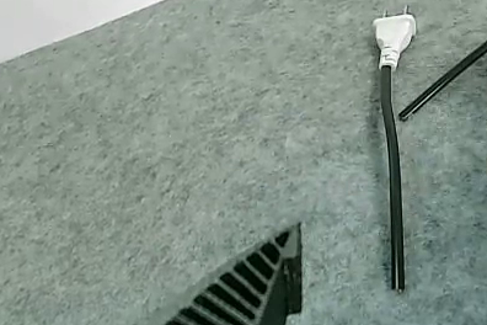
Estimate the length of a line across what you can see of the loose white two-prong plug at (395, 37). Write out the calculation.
True span ≈ 2.1 cm
Edges: (376, 41), (413, 35)
Span in the image = √((413 − 376)² + (41 − 35)²) = 37 px
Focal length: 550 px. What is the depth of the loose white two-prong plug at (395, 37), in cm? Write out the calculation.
Depth = focal length × true span / span in the image = 550 × 2.1 / 37 = 31.2 cm
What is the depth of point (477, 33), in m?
0.305
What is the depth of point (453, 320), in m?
0.202
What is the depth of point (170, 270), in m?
0.254
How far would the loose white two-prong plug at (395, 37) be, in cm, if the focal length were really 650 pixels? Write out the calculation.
Depth = focal length × true span / span in the image = 650 × 2.1 / 37 = 36.9 cm
